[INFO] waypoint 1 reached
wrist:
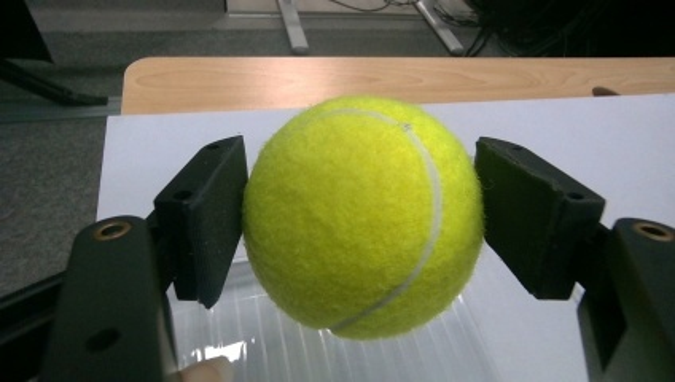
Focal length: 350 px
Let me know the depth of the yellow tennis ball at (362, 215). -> About 6.6cm
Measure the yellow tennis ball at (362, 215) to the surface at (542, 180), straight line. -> About 4.2cm
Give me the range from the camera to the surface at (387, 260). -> About 6.7cm
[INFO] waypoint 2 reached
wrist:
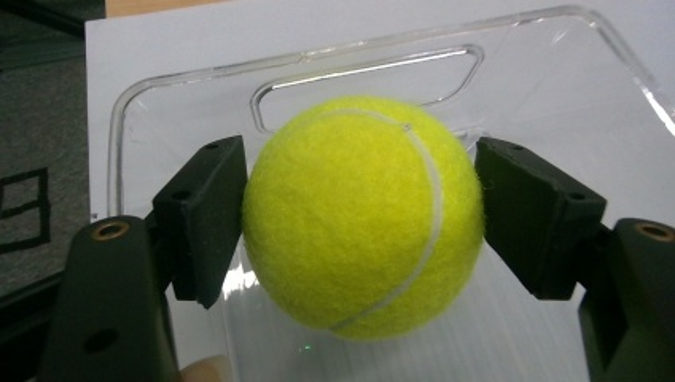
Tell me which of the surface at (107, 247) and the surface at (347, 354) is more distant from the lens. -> The surface at (347, 354)
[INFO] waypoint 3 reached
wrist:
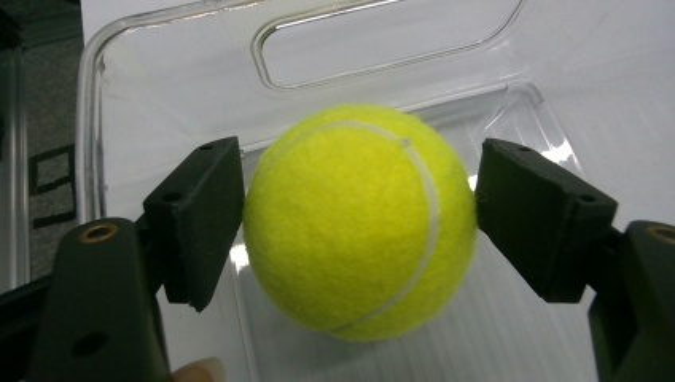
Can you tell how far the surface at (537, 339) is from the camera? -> About 12.1cm
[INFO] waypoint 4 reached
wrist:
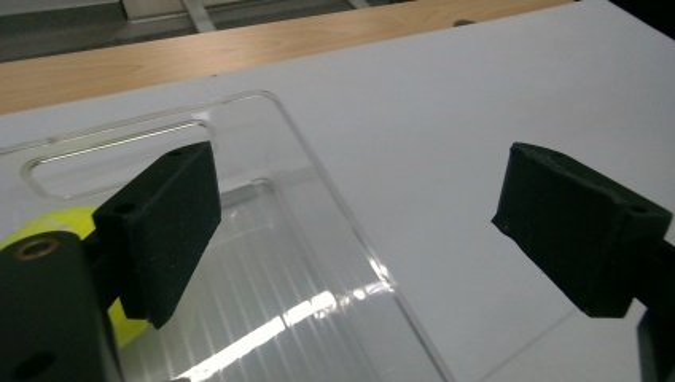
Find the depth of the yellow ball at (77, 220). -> About 16.3cm
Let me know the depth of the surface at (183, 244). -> About 8.1cm
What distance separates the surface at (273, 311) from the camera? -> About 19.0cm
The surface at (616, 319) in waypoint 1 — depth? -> About 6.3cm
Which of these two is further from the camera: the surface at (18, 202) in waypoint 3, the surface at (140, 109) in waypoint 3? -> The surface at (18, 202) in waypoint 3
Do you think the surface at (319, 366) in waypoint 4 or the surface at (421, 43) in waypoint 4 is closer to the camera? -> The surface at (319, 366) in waypoint 4
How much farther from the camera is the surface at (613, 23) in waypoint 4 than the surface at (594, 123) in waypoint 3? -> 39.4cm
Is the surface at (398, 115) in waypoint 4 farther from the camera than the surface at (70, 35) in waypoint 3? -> Nope
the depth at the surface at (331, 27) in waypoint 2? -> About 21.9cm
